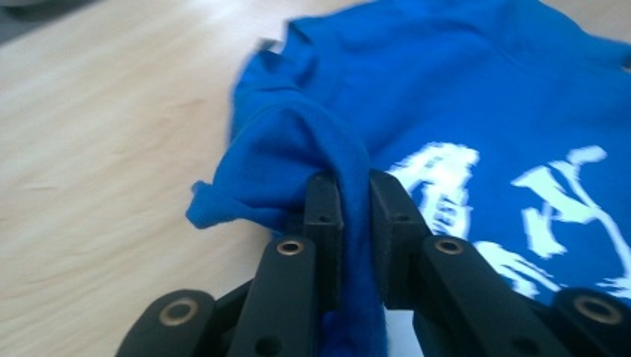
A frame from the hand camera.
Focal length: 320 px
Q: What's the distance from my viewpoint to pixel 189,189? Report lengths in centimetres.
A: 17.5 centimetres.
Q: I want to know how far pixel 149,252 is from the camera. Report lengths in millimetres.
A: Estimated at 158 millimetres.
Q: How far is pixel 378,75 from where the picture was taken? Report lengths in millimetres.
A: Around 197 millimetres.
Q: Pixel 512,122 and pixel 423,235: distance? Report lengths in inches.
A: Around 5.3 inches, point to point.
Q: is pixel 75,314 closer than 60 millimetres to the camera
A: No.
